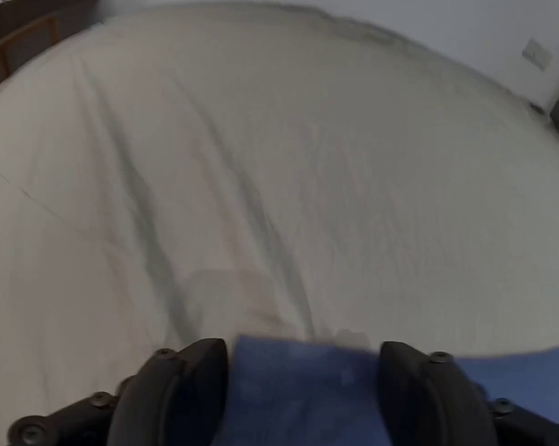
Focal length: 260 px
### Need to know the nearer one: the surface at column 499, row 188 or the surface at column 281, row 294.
surface at column 281, row 294

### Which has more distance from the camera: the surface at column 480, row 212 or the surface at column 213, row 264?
surface at column 480, row 212

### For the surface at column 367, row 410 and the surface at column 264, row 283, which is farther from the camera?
surface at column 264, row 283

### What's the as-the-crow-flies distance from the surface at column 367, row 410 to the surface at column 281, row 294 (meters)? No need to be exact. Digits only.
0.08

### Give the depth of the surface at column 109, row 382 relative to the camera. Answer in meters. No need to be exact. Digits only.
0.09

